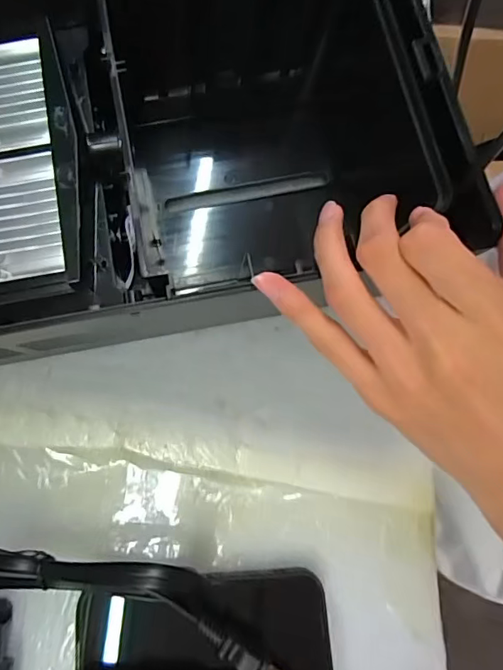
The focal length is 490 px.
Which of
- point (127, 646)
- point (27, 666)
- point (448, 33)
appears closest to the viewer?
point (27, 666)

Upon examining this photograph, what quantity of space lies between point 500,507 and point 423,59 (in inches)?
8.26

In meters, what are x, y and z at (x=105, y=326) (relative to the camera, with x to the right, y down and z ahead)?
(-0.090, -0.008, 0.294)

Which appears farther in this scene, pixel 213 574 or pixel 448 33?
pixel 448 33

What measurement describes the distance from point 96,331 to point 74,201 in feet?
0.300

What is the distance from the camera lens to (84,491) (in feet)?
1.086

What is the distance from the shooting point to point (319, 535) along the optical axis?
0.345m

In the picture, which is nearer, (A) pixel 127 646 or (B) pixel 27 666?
(B) pixel 27 666

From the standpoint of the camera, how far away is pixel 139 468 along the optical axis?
0.337 meters

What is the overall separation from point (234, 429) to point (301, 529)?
0.074 metres

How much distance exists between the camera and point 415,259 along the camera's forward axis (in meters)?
0.197

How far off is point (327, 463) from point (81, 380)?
17.2cm

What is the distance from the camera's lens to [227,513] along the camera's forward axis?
341 millimetres

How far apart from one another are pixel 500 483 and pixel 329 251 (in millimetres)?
120

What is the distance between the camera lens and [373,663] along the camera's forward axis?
347mm

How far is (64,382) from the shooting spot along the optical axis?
33.3cm

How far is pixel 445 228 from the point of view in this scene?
195 mm

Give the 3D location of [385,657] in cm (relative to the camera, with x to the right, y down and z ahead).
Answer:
(7.8, 19.1, 34.7)

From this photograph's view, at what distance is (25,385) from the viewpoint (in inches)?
12.97

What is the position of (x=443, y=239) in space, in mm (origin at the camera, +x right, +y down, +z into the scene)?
(71, -38, 193)

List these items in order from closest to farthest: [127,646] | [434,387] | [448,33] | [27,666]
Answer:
[434,387], [27,666], [127,646], [448,33]

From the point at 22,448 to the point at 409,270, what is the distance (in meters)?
0.268
